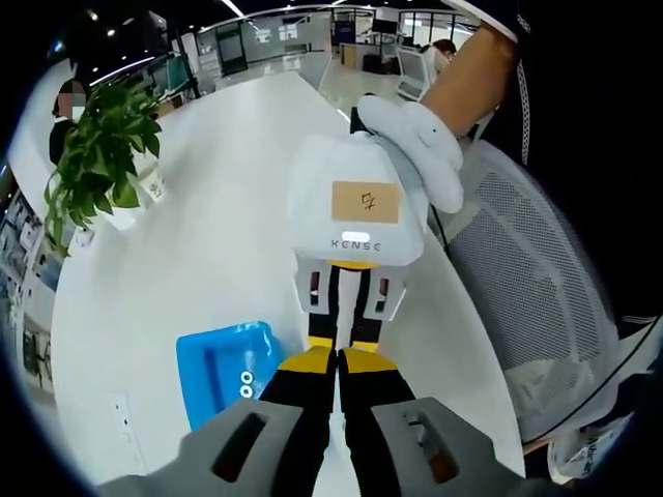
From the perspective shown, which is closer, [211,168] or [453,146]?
[453,146]

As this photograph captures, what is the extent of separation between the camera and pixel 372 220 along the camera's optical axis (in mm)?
80

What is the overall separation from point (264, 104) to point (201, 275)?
735 mm

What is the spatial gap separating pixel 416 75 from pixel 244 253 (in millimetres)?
2176

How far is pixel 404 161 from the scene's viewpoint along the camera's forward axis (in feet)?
0.265

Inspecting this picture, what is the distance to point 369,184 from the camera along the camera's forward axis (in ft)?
0.263

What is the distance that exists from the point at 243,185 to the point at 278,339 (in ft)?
1.001

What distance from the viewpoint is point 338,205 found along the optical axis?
3.22 inches

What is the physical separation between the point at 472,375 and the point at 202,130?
97.5 cm

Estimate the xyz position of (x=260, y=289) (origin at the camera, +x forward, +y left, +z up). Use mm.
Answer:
(279, 101, -54)

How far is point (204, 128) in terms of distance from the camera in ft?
2.019

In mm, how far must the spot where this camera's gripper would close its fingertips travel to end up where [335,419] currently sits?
149

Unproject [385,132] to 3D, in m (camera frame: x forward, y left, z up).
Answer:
(0.077, -0.020, 0.047)

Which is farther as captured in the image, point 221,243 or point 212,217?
point 212,217

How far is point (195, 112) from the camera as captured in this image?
0.796 metres

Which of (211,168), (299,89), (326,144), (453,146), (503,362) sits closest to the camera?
(453,146)

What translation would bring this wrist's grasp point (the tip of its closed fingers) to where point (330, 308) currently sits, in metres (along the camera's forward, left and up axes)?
(0.051, 0.007, 0.013)

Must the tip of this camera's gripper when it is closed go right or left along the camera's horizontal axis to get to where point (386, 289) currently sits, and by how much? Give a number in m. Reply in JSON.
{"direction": "right", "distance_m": 0.035}

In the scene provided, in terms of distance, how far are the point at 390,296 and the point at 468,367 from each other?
0.585ft

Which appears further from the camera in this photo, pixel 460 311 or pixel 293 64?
pixel 293 64

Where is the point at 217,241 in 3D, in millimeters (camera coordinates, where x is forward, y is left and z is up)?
(325, 196, 12)

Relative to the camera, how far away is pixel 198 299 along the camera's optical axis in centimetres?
27.0

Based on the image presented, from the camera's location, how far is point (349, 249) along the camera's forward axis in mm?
83

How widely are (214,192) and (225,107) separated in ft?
2.229

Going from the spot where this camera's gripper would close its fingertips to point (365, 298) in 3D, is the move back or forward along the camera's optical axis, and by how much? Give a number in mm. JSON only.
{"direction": "forward", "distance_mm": 48}

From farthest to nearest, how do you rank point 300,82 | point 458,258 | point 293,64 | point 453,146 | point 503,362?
point 293,64
point 300,82
point 458,258
point 503,362
point 453,146

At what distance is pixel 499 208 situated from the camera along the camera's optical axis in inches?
9.69
